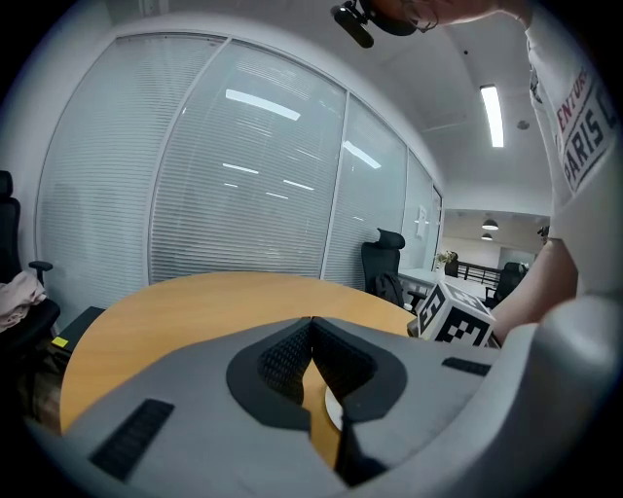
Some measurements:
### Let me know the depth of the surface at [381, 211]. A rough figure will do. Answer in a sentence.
The image puts the surface at [381, 211] at a depth of 130 cm.

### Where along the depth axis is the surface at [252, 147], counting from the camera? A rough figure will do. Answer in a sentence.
Measured from the camera, the surface at [252, 147] is 69 cm away.

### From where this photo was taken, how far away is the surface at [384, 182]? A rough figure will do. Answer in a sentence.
The camera sees the surface at [384, 182] at a depth of 128 cm.

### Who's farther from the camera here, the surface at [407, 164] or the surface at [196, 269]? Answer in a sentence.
Ranking the surface at [407, 164] and the surface at [196, 269] by depth, the farther comes out as the surface at [407, 164].

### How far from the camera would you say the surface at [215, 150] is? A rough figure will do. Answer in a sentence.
Along the camera's viewing axis, the surface at [215, 150] is 60 cm out.

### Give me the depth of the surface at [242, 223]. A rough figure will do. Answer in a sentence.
The z-distance from the camera to the surface at [242, 223] is 74 cm.

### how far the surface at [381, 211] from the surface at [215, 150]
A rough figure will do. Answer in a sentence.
Measured in 3D, the distance from the surface at [381, 211] to the surface at [215, 150] is 136 cm.

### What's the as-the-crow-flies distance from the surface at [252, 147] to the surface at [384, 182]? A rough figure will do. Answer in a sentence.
The real-world distance between the surface at [252, 147] and the surface at [384, 182] is approximately 121 cm.

